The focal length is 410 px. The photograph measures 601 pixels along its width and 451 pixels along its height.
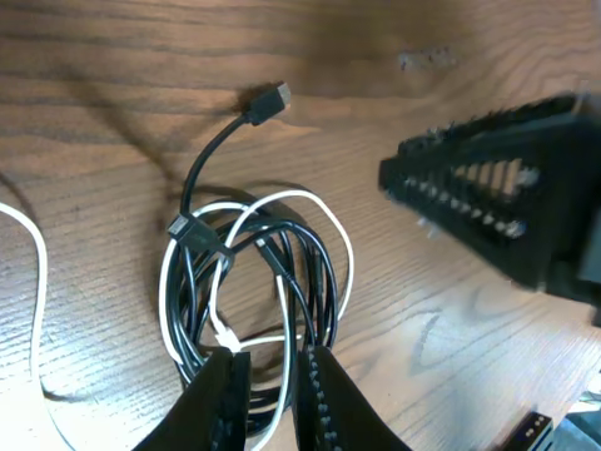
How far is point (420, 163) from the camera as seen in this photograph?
0.188 meters

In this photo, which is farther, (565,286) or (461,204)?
(461,204)

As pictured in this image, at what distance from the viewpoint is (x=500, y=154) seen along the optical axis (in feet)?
0.536

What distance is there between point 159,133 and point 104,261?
7.2cm

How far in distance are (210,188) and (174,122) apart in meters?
0.042

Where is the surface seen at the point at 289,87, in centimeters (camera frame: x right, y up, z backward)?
(-0.7, 9.0, -26.5)

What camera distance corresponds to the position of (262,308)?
0.259m

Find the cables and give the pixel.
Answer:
(303,271)

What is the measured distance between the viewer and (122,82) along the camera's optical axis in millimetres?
197

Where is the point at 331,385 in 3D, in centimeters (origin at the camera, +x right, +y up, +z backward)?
(0.5, -2.9, -7.4)

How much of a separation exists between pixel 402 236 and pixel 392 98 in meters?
0.113

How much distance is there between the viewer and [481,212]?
17.8 centimetres

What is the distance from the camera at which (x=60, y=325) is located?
0.184 metres

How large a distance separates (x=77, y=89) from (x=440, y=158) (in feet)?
0.556

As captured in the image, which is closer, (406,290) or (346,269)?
(346,269)

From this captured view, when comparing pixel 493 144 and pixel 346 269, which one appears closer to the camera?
pixel 493 144

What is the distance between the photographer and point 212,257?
21.5 centimetres

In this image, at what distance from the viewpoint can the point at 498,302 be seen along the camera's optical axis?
0.463 meters
